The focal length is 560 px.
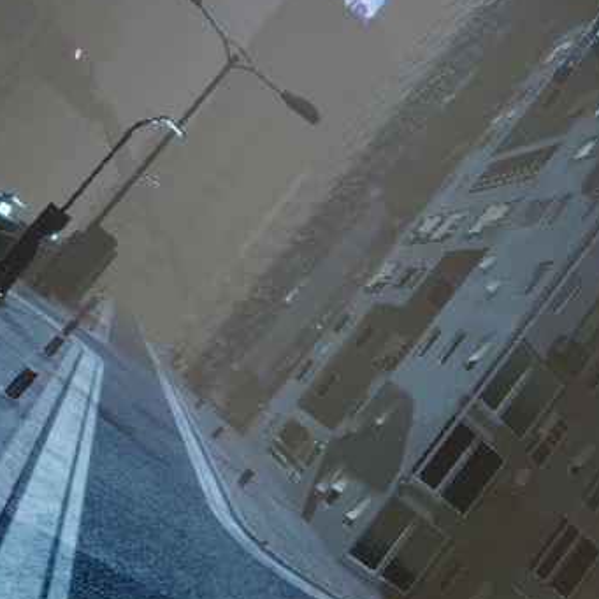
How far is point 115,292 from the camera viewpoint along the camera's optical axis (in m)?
77.0

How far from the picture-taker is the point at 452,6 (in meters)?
72.0

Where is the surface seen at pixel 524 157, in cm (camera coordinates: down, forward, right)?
(-597, 2511, 980)

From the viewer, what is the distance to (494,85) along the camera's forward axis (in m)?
34.7

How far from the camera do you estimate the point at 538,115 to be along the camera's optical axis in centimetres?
2862

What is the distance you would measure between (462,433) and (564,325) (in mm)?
4631

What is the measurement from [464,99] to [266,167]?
52.0 meters

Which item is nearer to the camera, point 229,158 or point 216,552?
point 216,552

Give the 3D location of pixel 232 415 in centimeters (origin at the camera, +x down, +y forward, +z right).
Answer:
(664, 3128, -370)

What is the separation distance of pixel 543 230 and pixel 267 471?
1371cm

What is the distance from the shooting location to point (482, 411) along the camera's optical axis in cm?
1617

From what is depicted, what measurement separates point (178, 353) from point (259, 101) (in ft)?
182

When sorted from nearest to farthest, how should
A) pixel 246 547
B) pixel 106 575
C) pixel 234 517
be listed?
1. pixel 106 575
2. pixel 246 547
3. pixel 234 517

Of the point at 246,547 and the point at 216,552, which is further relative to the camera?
the point at 246,547

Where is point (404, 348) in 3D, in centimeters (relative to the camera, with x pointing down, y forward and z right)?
(227, 2456, 469)

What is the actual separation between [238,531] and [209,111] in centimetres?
7670

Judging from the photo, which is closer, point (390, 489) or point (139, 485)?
point (139, 485)

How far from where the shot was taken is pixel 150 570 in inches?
263

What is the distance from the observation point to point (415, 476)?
49.8ft

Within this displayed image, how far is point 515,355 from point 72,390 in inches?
481

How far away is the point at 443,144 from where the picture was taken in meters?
33.9

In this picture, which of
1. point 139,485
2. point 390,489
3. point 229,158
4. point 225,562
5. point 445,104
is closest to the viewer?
point 225,562

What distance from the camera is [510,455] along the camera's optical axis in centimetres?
1644
